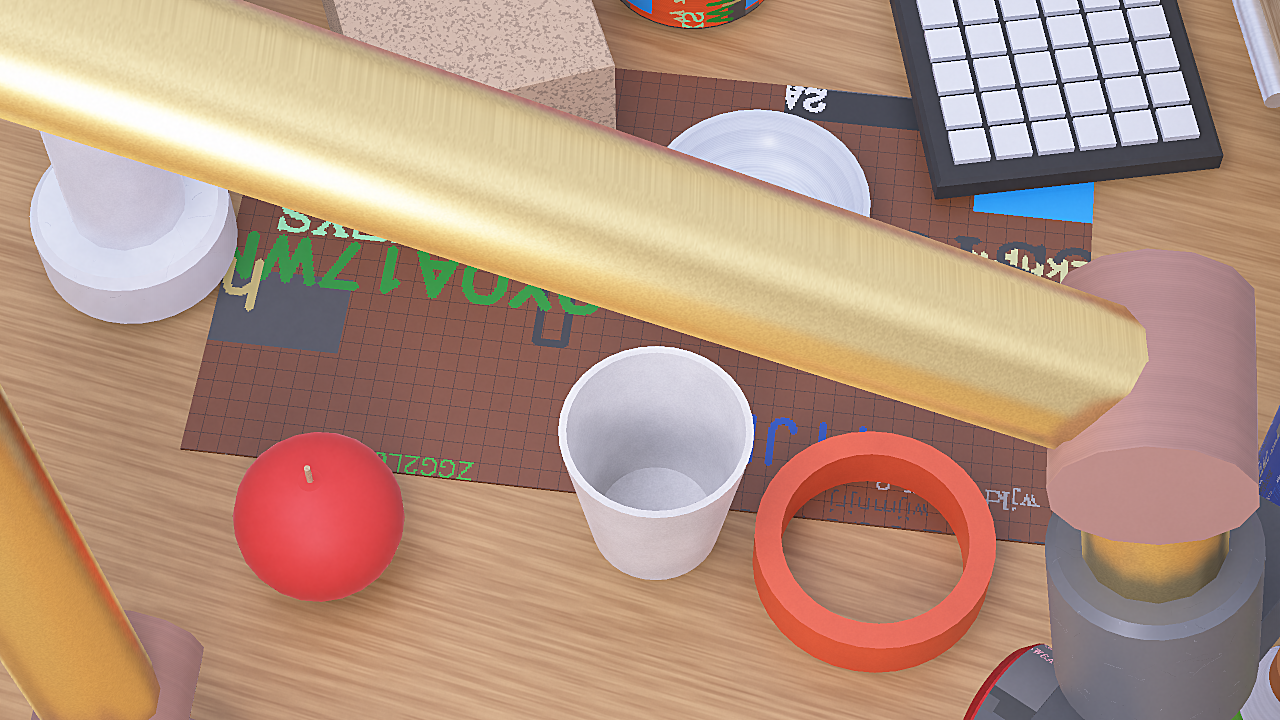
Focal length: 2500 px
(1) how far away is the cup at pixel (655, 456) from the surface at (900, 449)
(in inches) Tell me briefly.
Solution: It comes to 4.0 in.
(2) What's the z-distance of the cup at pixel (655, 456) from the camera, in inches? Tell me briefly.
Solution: Roughly 41.0 in.
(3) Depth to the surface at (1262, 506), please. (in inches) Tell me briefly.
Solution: Roughly 31.0 in from the viewpoint.
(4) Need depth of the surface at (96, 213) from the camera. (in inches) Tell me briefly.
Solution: The depth is 41.1 in.
